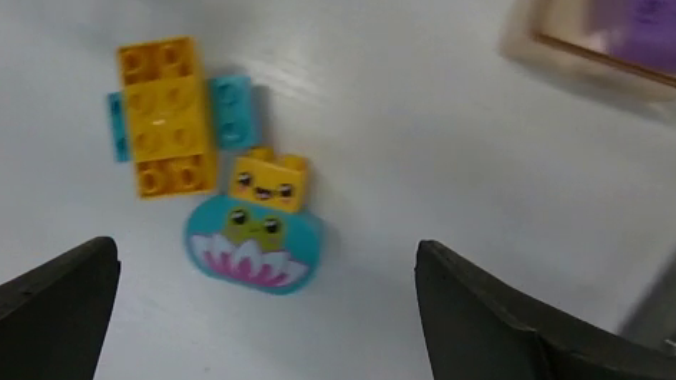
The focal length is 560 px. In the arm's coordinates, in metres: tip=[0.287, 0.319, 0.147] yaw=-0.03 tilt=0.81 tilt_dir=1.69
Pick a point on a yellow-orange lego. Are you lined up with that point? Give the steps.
Yellow-orange lego: at (271, 182)
Where the gripper would land if it went straight down: (316, 200)
Gap right in the image ≈ -0.016 m
Gap up in the image ≈ 0.011 m
Image right, in the arm's axes = (cos(yaw), sin(yaw)) = (cos(-0.03), sin(-0.03)) = (1.000, -0.030)
Image up, in the arm's axes = (-sin(yaw), cos(yaw)) = (0.030, 1.000)
Move = gap right × image right + gap up × image up = -0.016 × (1.000, -0.030) + 0.011 × (0.030, 1.000) = (-0.016, 0.011) m
New position = tip + move = (0.287, 0.319) + (-0.016, 0.011) = (0.271, 0.330) m
Distance to move = √((-0.016)² + 0.011²) = 0.019 m
Lined up (within 0.02 m)? 0.019 < 0.02, so yes
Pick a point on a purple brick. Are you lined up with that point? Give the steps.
Purple brick: at (650, 7)
Where the gripper would land if it went straight down: (316, 200)
Gap right in the image ≈ 0.133 m
Gap up in the image ≈ 0.081 m
Image right, in the arm's axes = (cos(yaw), sin(yaw)) = (cos(-0.03), sin(-0.03)) = (1.000, -0.030)
Image up, in the arm's axes = (-sin(yaw), cos(yaw)) = (0.030, 1.000)
Move = gap right × image right + gap up × image up = 0.133 × (1.000, -0.030) + 0.081 × (0.030, 1.000) = (0.135, 0.077) m
New position = tip + move = (0.287, 0.319) + (0.135, 0.077) = (0.422, 0.396) m
Distance to move = √(0.135² + 0.077²) = 0.155 m
Lined up (within 0.02 m)? 0.155 ≥ 0.02, so no
